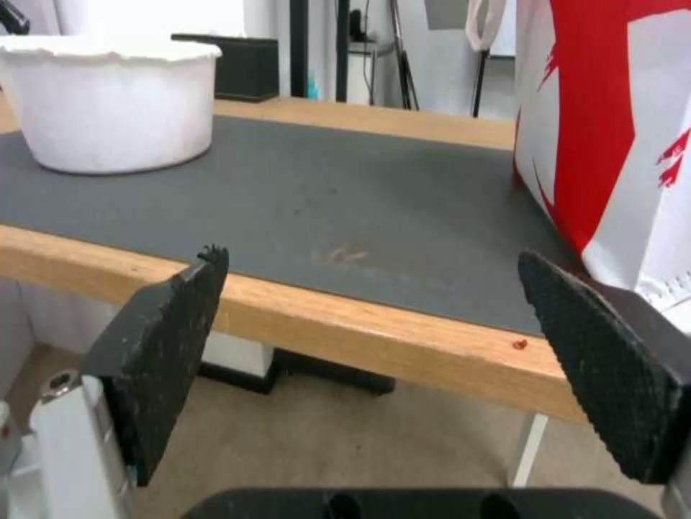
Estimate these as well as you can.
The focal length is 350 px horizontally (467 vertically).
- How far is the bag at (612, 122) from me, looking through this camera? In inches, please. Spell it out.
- Nine inches
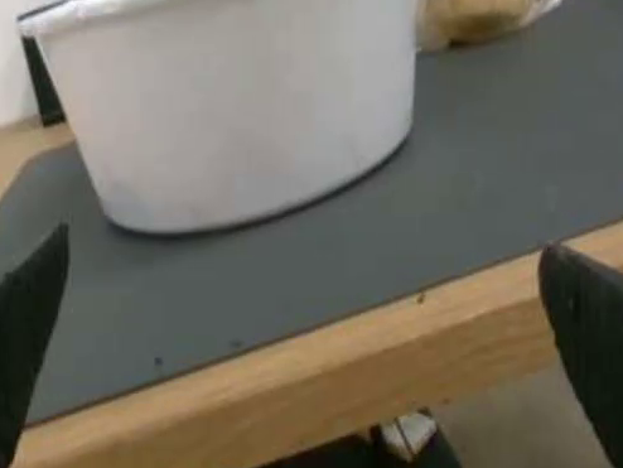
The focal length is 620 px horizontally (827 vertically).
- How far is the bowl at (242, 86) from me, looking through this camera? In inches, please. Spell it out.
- Ten inches
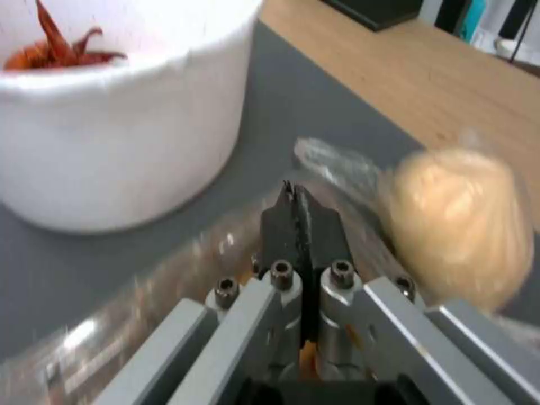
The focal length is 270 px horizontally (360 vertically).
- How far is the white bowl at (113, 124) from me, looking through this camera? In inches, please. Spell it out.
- Five inches
